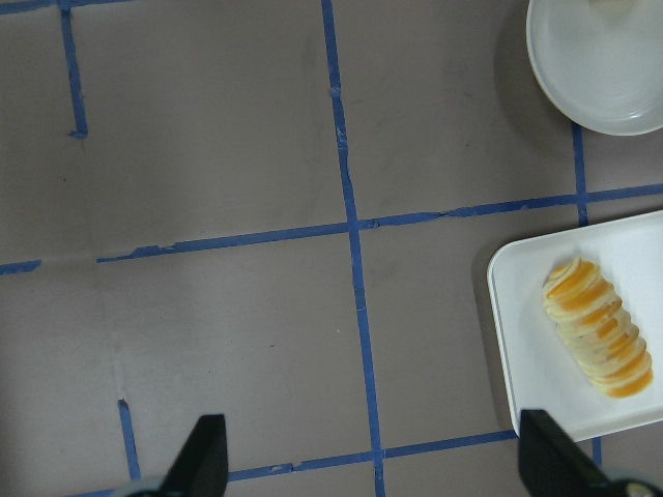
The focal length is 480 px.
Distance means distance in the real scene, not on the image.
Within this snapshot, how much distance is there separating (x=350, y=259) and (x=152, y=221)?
196 mm

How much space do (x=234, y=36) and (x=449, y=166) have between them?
24.2 centimetres

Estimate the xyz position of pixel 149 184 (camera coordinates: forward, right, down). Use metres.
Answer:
(0.459, -0.180, -0.058)

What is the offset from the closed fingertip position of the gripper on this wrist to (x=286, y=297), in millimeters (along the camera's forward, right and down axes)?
(319, -62, -8)

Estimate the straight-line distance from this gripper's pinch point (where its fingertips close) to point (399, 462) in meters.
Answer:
0.385

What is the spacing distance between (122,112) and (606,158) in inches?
19.03

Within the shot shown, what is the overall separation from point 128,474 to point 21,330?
17.8 cm

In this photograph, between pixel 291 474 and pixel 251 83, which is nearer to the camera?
pixel 251 83

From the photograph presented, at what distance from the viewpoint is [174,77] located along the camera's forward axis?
17.85 inches

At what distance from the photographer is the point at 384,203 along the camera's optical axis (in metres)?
0.479

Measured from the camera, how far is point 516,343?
1.641ft

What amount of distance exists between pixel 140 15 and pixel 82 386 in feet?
1.188

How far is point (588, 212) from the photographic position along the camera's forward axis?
49.6 centimetres

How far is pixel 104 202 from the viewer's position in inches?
17.99

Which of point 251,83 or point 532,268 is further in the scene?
point 532,268

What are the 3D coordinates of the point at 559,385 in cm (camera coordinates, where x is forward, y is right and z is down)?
(50.8, 23.6, 14.9)

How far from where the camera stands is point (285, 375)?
1.592 feet

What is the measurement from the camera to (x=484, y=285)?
1.620 feet

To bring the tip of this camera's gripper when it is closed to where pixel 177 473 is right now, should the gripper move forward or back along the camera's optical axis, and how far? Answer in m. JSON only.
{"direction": "back", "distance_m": 0.048}

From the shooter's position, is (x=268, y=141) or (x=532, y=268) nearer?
(x=268, y=141)

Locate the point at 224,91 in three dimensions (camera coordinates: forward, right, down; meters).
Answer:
(0.458, -0.109, -0.147)

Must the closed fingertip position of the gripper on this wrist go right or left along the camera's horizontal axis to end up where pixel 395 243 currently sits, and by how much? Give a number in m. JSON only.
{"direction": "right", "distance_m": 0.047}

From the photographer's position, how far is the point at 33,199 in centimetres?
45.2

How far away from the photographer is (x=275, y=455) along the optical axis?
49.1 centimetres

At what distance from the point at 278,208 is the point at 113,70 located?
0.656 feet
